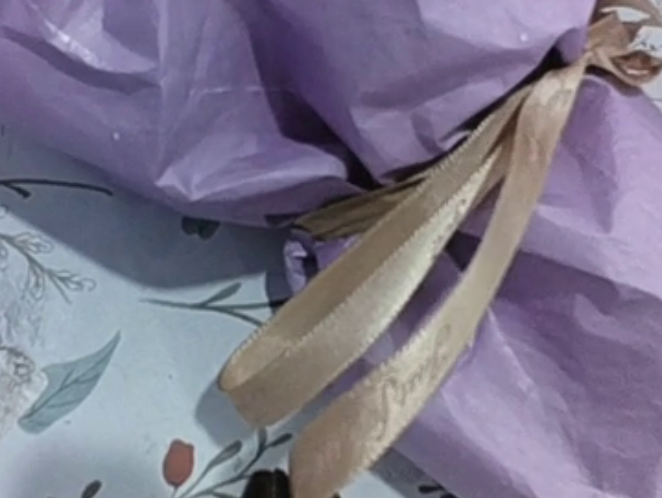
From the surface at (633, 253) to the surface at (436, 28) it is 0.06 meters.
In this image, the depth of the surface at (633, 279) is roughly 0.11 meters.
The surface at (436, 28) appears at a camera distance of 0.10 meters.
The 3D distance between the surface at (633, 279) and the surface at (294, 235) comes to 0.07 meters.
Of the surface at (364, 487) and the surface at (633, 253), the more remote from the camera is the surface at (364, 487).
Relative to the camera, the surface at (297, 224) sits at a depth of 0.14 meters.
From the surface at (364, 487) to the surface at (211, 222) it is 0.08 meters.
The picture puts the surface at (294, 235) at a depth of 0.14 meters.
